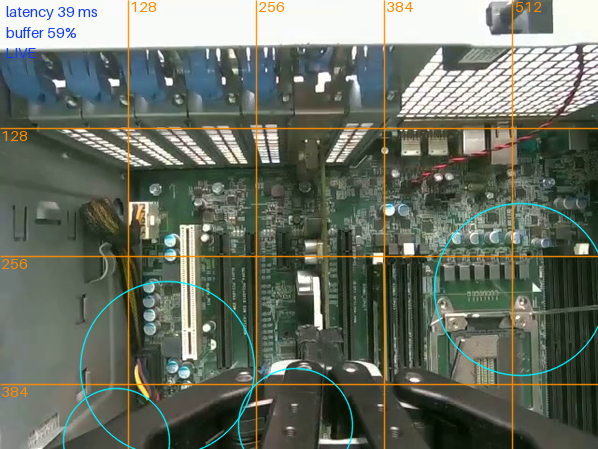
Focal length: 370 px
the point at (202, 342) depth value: 9.5 inches
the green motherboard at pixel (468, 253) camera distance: 9.9 inches
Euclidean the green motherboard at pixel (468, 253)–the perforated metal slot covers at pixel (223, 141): 7.1 inches
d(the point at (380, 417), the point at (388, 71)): 4.3 inches
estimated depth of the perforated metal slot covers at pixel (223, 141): 7.1 inches
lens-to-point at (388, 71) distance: 5.1 inches
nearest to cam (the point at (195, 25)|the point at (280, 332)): The point at (195, 25)
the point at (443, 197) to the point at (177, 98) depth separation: 4.4 inches
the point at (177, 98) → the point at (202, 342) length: 6.4 inches
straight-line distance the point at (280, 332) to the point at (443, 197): 5.6 inches
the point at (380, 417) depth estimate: 3.2 inches
